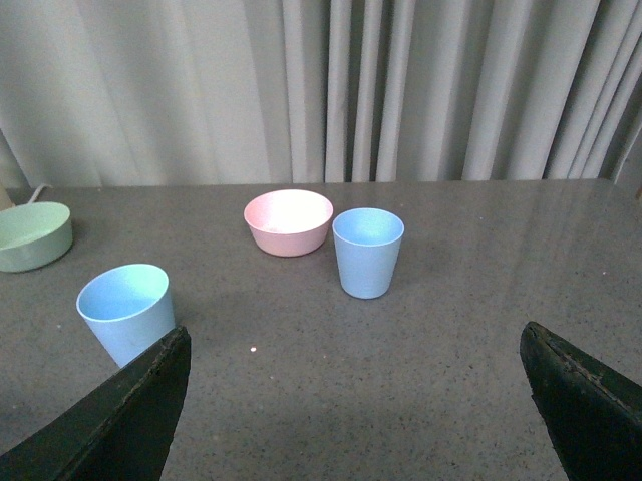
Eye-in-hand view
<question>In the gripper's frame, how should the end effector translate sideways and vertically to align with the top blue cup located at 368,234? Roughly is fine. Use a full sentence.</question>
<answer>To line the gripper up with the top blue cup located at 368,234 in its own frame, it should move 5 centimetres right and 15 centimetres down.</answer>
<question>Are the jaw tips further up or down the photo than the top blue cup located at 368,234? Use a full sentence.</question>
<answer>In the photo, the jaw tips appear further down.</answer>
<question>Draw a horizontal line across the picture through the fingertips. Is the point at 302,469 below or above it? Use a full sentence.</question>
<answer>In the picture, the point at 302,469 is below the fingertips.</answer>
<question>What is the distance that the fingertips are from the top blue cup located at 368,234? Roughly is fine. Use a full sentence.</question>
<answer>Right now, the top blue cup located at 368,234 is 37 centimetres from the gripper tips.</answer>
